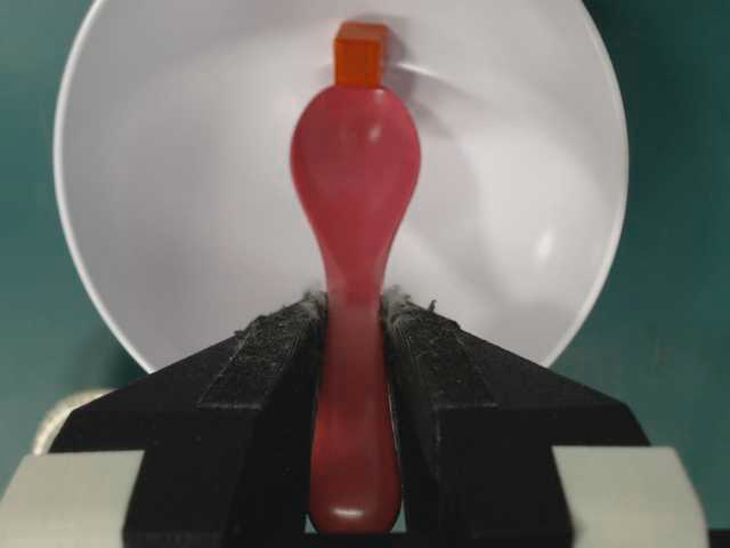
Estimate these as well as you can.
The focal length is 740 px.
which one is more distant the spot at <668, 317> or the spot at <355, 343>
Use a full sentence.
Of the spot at <668, 317> and the spot at <355, 343>, the one sitting further away is the spot at <668, 317>.
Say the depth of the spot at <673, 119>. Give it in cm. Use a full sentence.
The spot at <673, 119> appears at a camera distance of 24.7 centimeters.
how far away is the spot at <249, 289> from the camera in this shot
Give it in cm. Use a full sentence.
Looking through the camera, the spot at <249, 289> is about 24.4 centimeters away.
